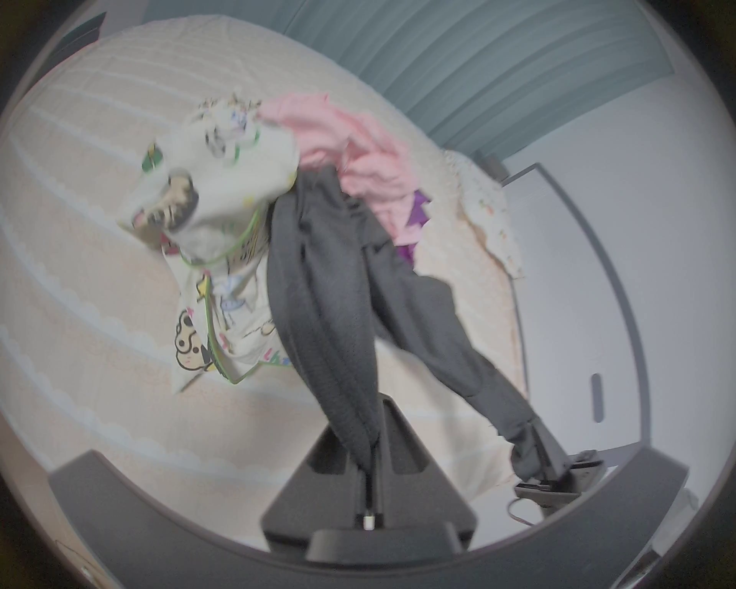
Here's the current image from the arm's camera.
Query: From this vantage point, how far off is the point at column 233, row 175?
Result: 0.092 meters
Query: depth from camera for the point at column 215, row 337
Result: 0.111 meters
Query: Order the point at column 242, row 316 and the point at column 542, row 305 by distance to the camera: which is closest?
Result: The point at column 242, row 316
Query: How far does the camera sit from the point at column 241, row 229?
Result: 0.114 meters
